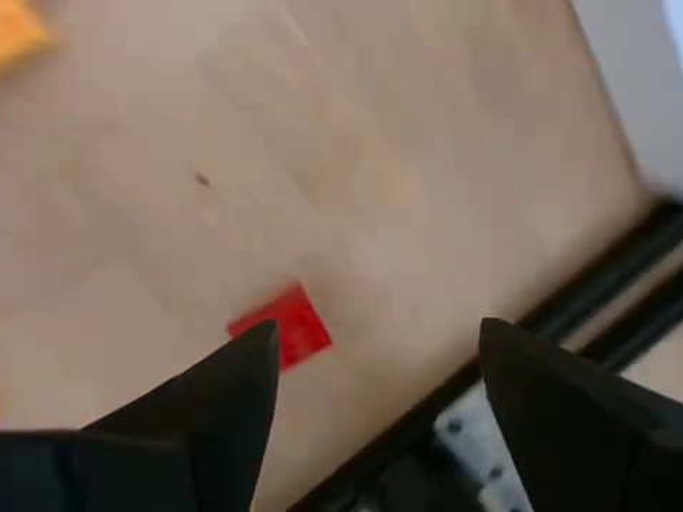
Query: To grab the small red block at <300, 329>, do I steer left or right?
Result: Left!
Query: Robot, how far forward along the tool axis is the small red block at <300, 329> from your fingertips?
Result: 128 mm from the fingertips.
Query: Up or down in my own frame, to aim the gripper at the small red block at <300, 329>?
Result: Go down.
